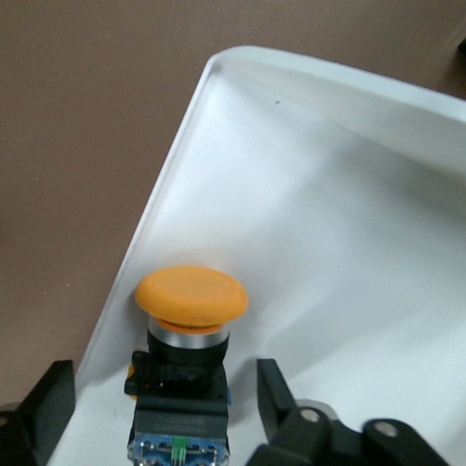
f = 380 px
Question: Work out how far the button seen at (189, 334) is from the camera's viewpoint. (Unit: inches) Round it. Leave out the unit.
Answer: 5

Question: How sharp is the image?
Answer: Slightly soft and grainy

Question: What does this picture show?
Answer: A push button with a rounded orange-yellow cap sits in a white tray on a brown surface, with black gripper fingers at the bottom of the view.

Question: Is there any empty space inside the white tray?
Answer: Yes, much of the tray is empty.

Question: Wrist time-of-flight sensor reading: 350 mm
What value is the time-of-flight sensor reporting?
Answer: 350 mm

